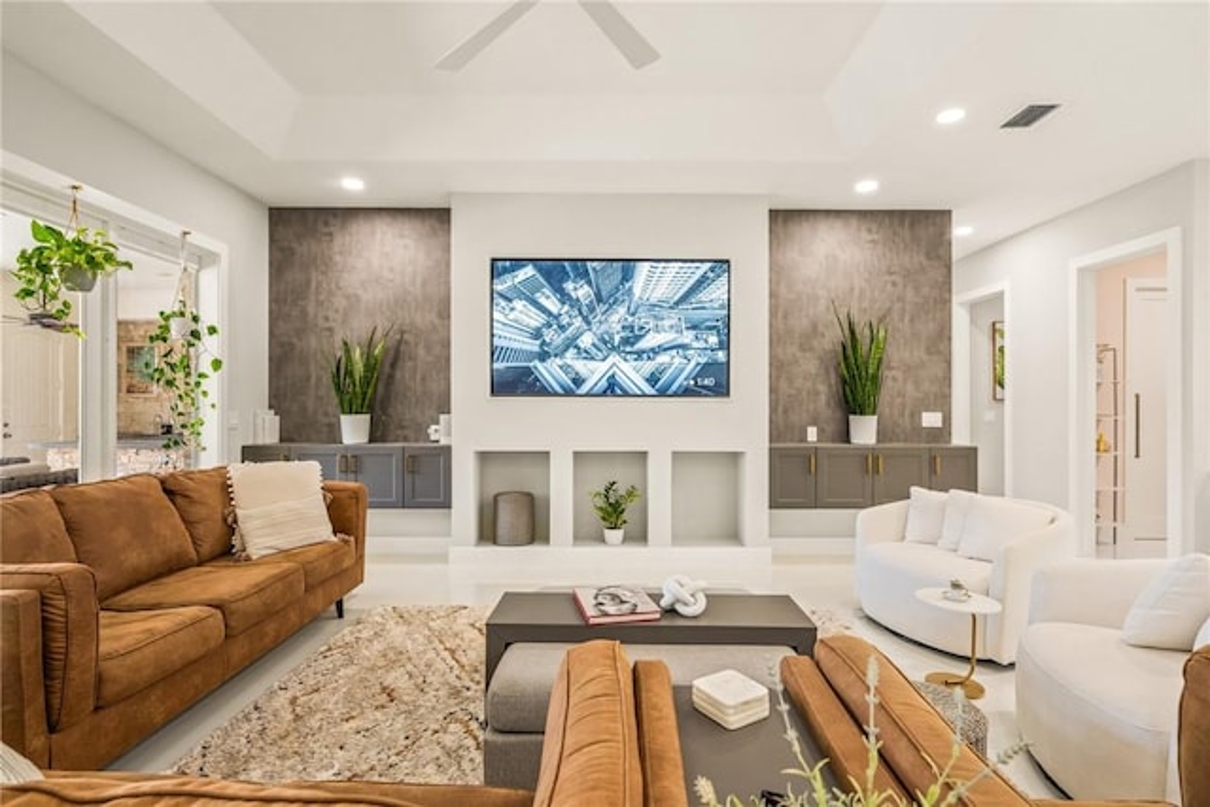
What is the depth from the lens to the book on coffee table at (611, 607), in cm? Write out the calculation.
Opposite edges: (577, 607), (656, 602)
Physical size across the line of sight ≈ 29.6 cm
Size in the image = √((656 − 577)² + (607 − 602)²) = 79 px
Focal length ≈ 660 px
Depth = focal length × physical size ÷ size in the image = 660 × 29.6 ÷ 79 = 247.3 cm
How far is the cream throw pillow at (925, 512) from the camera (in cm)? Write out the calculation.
Opposite edges: (929, 489), (921, 543)
Physical size across the line of sight ≈ 30.8 cm
Size in the image = √((929 − 921)² + (543 − 489)²) = 55 px
Depth = focal length × physical size ÷ size in the image = 660 × 30.8 ÷ 55 = 369.6 cm
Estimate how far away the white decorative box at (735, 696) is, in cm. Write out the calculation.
Opposite edges: (691, 699), (770, 699)
Physical size across the line of sight ≈ 17.8 cm
Size in the image = 770 − 691 = 79 px
Depth = focal length × physical size ÷ size in the image = 660 × 17.8 ÷ 79 = 148.7 cm
